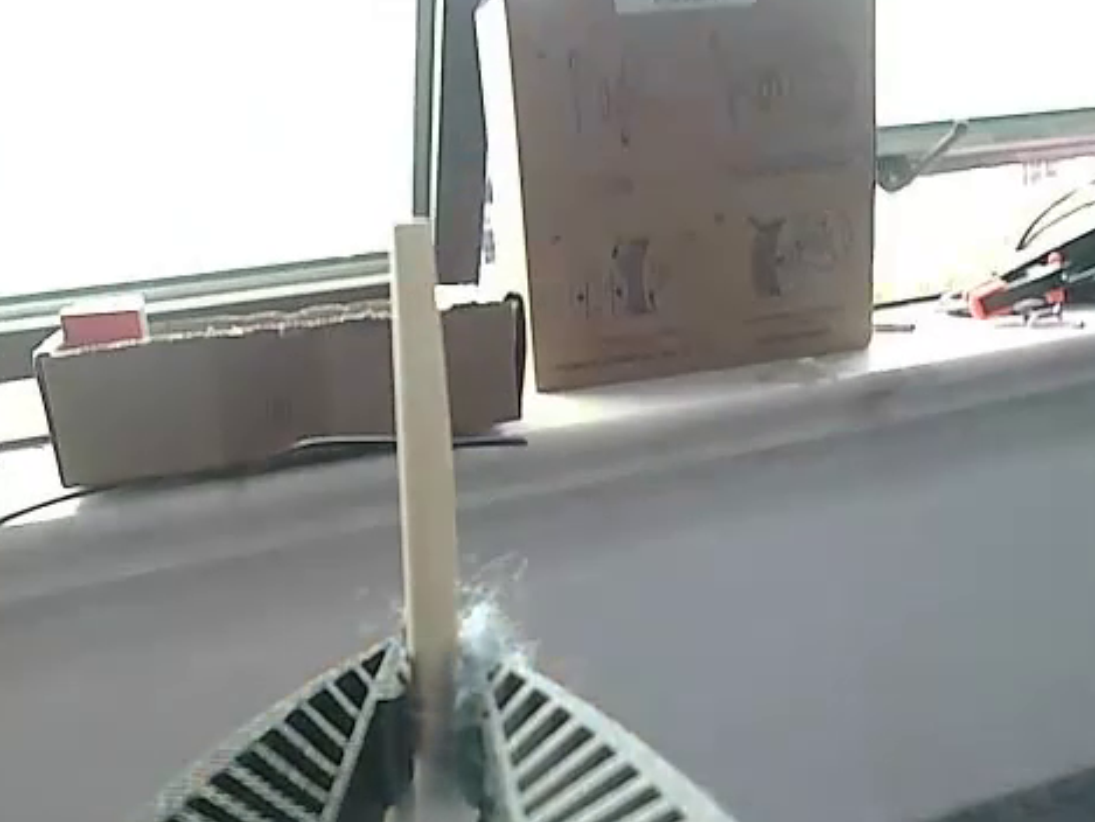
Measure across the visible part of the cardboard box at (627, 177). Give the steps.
Real span ≈ 18.7 cm
Endpoints: (489, 180), (872, 173)
Span in the image = √((872 - 489)² + (180 - 173)²) = 383 px
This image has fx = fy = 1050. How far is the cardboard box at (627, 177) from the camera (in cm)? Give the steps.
Distance = focal length · real span / span in the image = 1050 · 18.7 / 383 = 51.3 cm
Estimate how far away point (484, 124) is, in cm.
75.8
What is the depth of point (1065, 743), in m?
0.63
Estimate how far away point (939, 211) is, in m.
1.01
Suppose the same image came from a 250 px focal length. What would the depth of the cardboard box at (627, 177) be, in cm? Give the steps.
Distance = focal length · real span / span in the image = 250 · 18.7 / 383 = 12.2 cm
